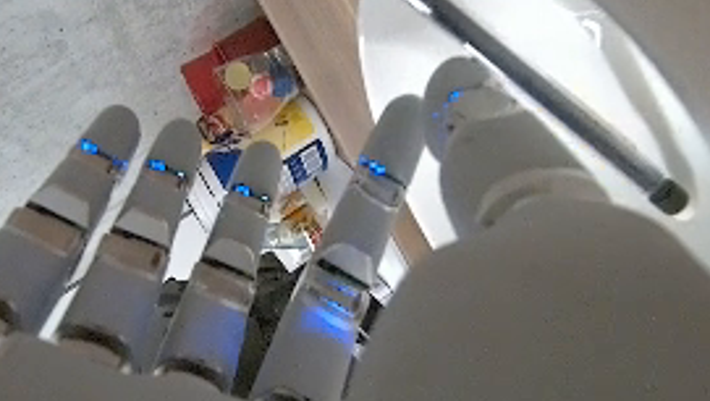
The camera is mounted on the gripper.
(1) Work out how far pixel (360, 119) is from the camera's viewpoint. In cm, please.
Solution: 43.7 cm.
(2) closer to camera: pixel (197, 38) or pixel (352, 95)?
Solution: Pixel (352, 95).
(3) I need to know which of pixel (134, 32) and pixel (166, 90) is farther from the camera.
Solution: Pixel (166, 90).
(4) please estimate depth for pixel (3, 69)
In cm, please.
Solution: 59.1 cm.
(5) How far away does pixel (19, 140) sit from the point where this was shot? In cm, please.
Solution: 75.4 cm.
